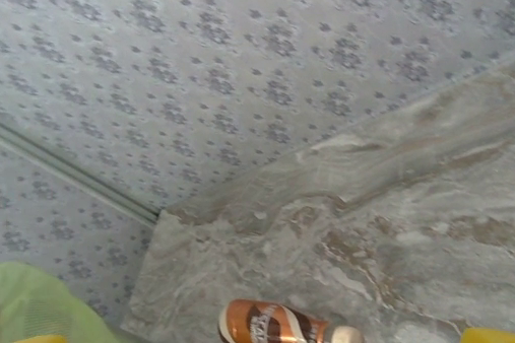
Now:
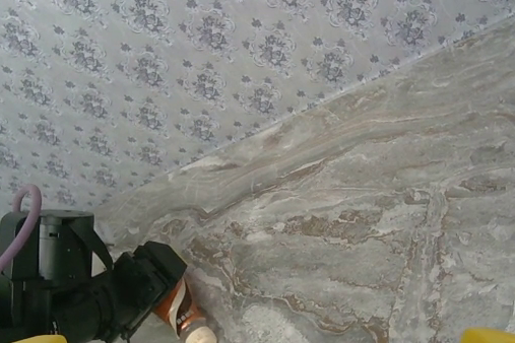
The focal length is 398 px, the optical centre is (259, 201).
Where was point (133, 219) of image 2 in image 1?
[259, 202]
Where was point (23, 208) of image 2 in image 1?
[154, 185]
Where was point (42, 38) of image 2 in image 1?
[168, 11]
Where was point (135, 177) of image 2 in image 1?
[260, 155]
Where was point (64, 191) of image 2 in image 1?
[189, 169]
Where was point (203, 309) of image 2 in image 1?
[343, 317]
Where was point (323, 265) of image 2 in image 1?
[509, 286]
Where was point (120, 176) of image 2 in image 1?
[244, 154]
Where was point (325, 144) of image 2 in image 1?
[505, 122]
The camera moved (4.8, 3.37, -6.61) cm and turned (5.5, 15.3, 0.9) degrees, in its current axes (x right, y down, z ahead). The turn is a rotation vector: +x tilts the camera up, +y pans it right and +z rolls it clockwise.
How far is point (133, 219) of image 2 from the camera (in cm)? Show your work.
Same point in image 1: (259, 202)
Lens distortion: small
With the camera's turn undone = (259, 202) rotated by (-5.5, -15.3, -0.9) degrees = (150, 242)
Disparity in y = 242 - 219 = 23 px
Pixels from centre = 242 - 201 = 41 px
Depth = (focal length × move down - pixels from centre × move ahead) / disparity = (398 × 3.37 - 41 × (-6.61)) / 23 = (1341.26 - (-271.01)) / 23 = 1612.27 / 23 = 70.1 cm
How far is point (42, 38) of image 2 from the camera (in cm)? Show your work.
Same point in image 1: (168, 11)
Lens distortion: small
With the camera's turn undone = (168, 11) rotated by (-5.5, -15.3, -0.9) degrees = (50, 42)
Disparity in x = 50 - 42 = 8 px, too small to triangulate
Depth by eye ≈ 53.6 cm
